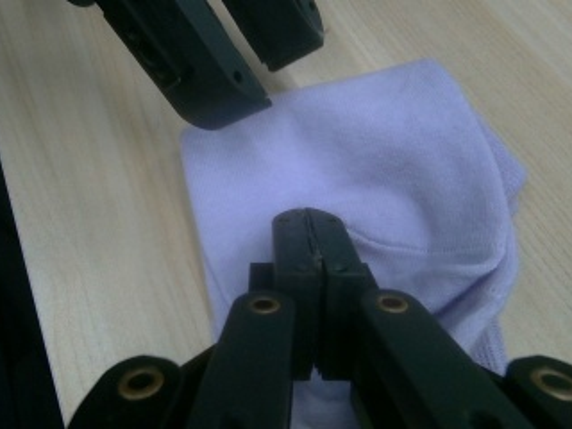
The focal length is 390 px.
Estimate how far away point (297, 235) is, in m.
0.085
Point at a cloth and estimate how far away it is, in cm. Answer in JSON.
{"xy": [372, 147], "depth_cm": 10.0}
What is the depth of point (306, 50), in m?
0.121
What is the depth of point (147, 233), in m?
0.127
